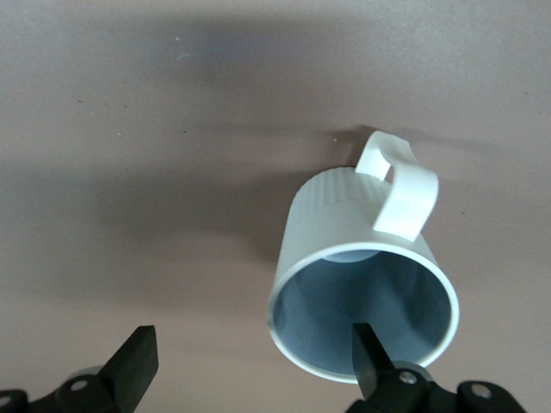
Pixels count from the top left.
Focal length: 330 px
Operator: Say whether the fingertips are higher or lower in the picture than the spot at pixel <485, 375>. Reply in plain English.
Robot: In the picture, the fingertips appear higher than the spot at pixel <485, 375>.
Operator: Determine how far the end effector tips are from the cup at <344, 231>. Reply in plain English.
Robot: I estimate 6.8 cm.
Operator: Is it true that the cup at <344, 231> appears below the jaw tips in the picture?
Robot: No.
